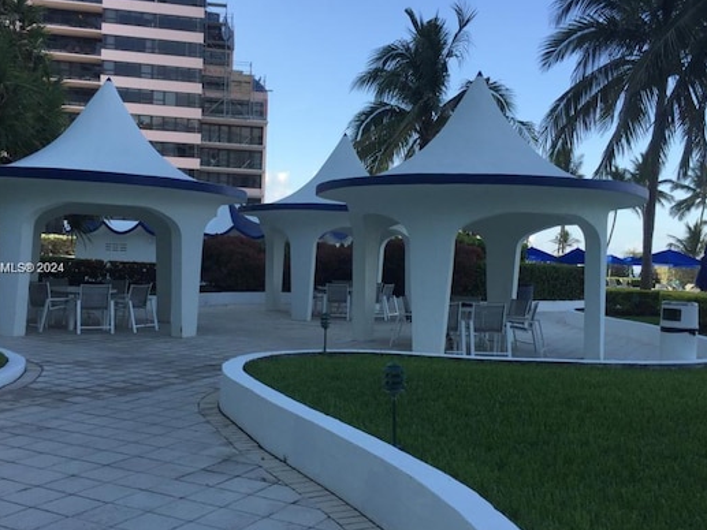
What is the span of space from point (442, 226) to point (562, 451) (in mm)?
6290

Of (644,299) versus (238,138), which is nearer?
(644,299)

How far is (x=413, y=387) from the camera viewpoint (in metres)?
7.44

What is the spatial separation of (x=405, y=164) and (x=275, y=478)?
742 cm

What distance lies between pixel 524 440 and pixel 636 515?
61.9 inches

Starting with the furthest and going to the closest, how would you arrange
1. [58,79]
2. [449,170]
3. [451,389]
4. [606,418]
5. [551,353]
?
[58,79] → [551,353] → [449,170] → [451,389] → [606,418]

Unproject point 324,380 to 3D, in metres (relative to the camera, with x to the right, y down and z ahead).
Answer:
(-0.32, 1.26, 7.78)

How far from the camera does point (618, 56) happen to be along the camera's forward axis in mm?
22713

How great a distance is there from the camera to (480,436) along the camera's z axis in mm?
5546

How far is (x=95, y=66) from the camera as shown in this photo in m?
70.4

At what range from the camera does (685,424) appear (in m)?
6.07

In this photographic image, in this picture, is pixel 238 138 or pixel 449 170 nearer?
pixel 449 170

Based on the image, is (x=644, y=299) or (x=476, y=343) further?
(x=644, y=299)

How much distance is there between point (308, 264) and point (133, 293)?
221 inches

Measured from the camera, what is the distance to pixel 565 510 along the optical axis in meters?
3.96

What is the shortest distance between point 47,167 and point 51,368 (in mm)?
4289

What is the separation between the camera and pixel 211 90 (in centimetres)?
7747

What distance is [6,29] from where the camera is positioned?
18394mm

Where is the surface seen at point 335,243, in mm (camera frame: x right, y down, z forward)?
(-802, -947, 31938)

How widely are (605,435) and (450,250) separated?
576 centimetres

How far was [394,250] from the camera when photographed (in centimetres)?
2588

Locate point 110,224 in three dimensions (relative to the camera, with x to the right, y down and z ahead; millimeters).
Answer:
(-11446, -1897, 33129)

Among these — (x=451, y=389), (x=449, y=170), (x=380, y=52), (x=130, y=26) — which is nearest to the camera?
(x=451, y=389)
